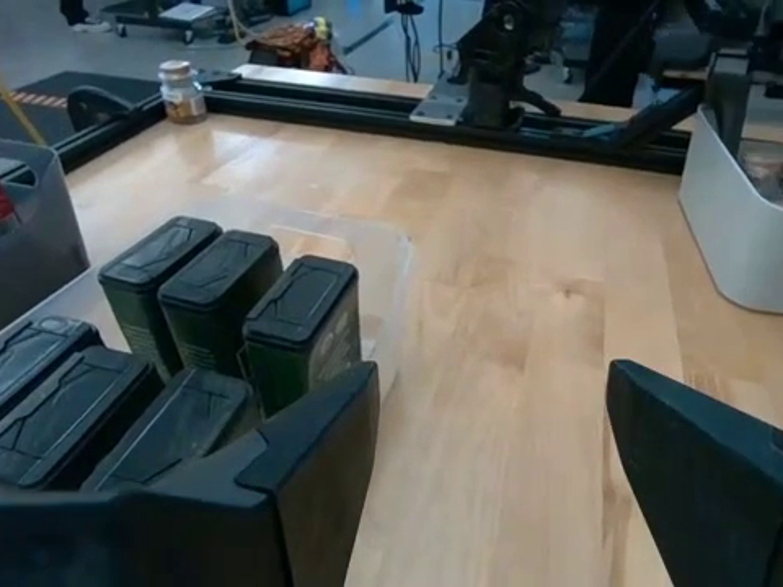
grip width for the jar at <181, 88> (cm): 4.1
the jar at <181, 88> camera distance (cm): 56.5
